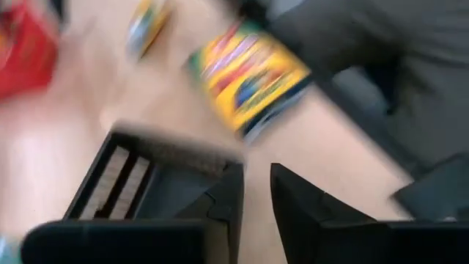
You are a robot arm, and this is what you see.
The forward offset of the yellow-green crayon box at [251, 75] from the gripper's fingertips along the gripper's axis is 11.4 centimeters.
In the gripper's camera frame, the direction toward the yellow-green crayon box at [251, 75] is up.
